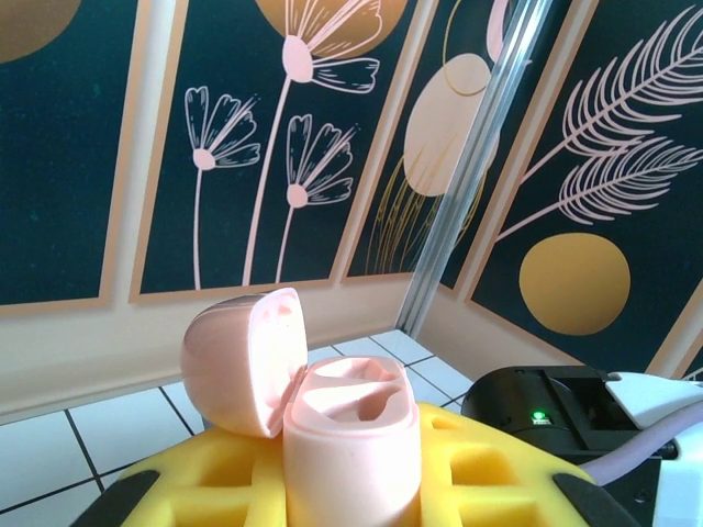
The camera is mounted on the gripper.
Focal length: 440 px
The distance between the lens and the case @ 352,434 is 59 millimeters.
The estimated depth of the spot at 636,416 from the camera is 178 millimeters.
As for the spot at 173,405 and the spot at 412,491, the farther away is the spot at 173,405.
In camera coordinates, the spot at 544,142 has a depth of 762 millimeters.
The spot at 581,67 and the spot at 402,403 differ in depth, and the closer of them is the spot at 402,403.
The distance between the camera and the spot at 315,215 comes out to 637 millimeters.
